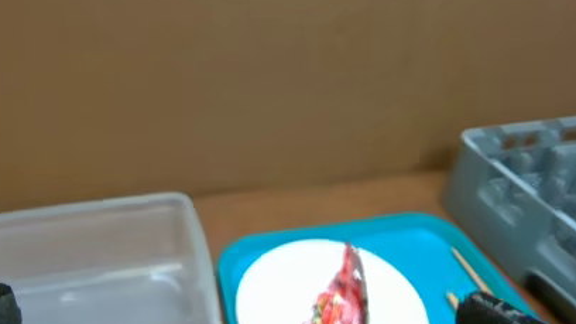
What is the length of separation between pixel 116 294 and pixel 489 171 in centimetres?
45.4

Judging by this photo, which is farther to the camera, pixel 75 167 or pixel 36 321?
pixel 75 167

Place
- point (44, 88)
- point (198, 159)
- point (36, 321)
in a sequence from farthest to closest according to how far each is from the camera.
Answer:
point (198, 159) > point (44, 88) > point (36, 321)

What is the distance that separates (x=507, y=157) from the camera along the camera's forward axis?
0.66 m

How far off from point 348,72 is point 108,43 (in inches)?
11.69

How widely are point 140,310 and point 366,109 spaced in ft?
1.26

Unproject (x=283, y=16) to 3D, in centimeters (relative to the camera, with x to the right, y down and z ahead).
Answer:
(-0.7, -16.9, 52.9)

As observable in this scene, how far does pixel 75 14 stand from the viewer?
46.4 cm

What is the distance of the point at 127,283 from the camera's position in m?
0.49

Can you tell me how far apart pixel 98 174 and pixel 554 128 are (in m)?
0.62

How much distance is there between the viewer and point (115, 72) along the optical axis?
0.51 m

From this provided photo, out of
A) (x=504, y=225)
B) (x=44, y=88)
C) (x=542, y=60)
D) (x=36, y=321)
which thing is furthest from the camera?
(x=542, y=60)

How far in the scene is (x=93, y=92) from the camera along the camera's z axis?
51.9 cm

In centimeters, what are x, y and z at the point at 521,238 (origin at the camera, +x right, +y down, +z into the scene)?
(25.8, 8.4, 54.1)

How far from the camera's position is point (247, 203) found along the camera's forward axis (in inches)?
24.86

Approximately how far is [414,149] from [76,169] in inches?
18.88

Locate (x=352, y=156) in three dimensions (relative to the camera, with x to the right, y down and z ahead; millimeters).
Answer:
(91, -9, 679)

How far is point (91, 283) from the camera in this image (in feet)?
1.60

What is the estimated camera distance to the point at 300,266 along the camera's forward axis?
523 millimetres

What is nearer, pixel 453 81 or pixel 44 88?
pixel 44 88

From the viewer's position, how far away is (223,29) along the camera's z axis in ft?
1.70

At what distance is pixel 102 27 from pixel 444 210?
0.49m

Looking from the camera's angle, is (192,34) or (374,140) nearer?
(192,34)
